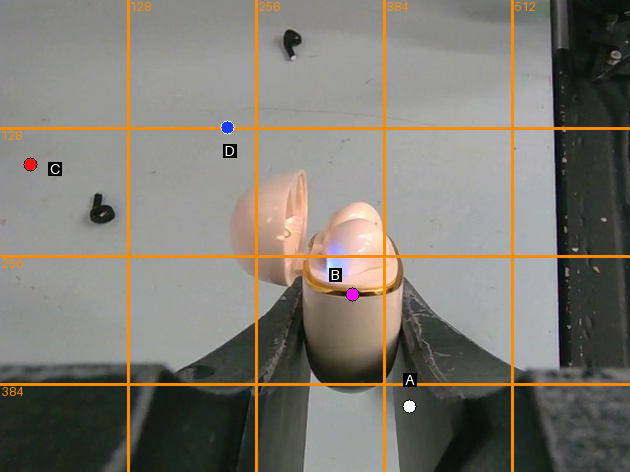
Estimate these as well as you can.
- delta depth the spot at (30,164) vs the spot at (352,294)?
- Around 33.2 centimetres.
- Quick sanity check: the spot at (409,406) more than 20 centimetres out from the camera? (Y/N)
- N.
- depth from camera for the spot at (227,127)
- Around 41.8 centimetres.
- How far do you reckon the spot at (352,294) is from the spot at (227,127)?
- Around 35.5 centimetres.
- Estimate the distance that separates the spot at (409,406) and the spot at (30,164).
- Around 44.0 centimetres.
